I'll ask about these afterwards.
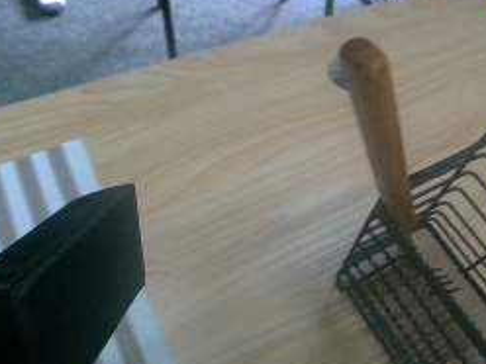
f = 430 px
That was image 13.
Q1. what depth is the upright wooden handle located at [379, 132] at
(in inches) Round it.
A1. 5 inches

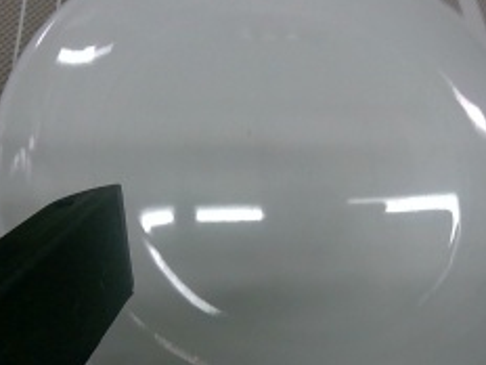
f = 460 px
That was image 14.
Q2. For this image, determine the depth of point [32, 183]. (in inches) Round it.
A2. 6 inches

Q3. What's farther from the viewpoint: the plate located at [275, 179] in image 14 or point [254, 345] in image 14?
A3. The plate located at [275, 179] in image 14

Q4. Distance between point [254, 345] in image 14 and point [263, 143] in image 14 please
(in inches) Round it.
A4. 3 inches

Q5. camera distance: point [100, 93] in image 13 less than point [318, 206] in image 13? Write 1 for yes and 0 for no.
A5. 0

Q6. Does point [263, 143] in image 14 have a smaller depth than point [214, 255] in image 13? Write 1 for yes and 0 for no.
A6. 1

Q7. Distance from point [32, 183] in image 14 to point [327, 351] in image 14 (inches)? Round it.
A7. 4 inches

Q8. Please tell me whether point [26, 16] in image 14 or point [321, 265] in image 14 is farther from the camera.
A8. Point [26, 16] in image 14

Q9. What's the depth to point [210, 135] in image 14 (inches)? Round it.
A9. 7 inches

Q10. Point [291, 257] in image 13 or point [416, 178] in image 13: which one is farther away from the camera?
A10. Point [291, 257] in image 13

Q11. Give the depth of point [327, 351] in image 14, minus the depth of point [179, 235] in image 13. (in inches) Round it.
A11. -6 inches

